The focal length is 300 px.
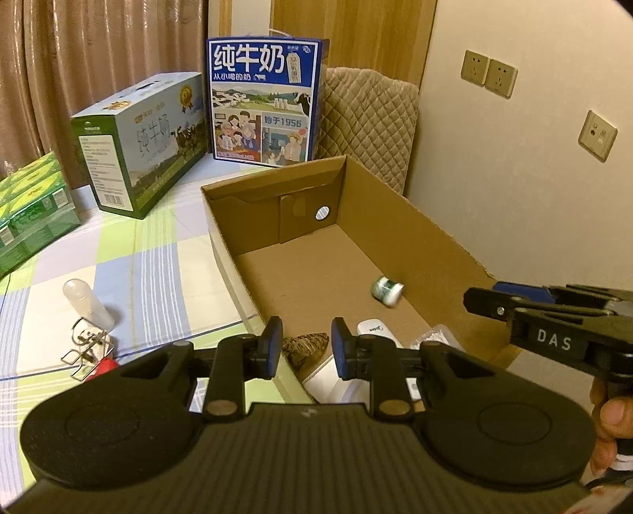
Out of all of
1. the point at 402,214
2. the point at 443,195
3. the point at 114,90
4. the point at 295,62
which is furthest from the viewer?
the point at 114,90

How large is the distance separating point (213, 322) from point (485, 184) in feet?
2.541

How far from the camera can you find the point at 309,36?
553 mm

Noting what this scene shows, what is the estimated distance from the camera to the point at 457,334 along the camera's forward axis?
1.044ft

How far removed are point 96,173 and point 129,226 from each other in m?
0.119

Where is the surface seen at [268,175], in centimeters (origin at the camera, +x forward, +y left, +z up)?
(36.4, 5.1, 9.7)

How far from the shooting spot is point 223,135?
59.1 centimetres

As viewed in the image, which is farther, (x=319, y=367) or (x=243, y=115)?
(x=243, y=115)

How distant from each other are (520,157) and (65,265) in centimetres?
102.1

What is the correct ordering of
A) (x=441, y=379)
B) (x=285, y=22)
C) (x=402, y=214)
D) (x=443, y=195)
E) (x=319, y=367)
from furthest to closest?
(x=443, y=195) > (x=285, y=22) > (x=402, y=214) > (x=319, y=367) > (x=441, y=379)

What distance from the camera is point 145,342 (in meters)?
0.317

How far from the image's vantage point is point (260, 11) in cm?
52.2

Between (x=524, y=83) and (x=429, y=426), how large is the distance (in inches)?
32.00

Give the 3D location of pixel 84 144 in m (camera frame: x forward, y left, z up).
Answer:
(0.374, 0.385, 0.184)

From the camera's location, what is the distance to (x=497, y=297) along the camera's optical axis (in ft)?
0.530

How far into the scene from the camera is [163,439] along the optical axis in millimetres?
46

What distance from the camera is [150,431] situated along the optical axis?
1.86 inches

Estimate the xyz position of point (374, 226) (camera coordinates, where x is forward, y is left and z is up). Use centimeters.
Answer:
(41.3, -9.4, 3.6)

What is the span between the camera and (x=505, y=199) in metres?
0.671

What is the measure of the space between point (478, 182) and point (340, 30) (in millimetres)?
562

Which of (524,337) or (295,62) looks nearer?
(524,337)

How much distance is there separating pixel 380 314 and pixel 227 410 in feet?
1.119

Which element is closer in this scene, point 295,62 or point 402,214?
point 402,214
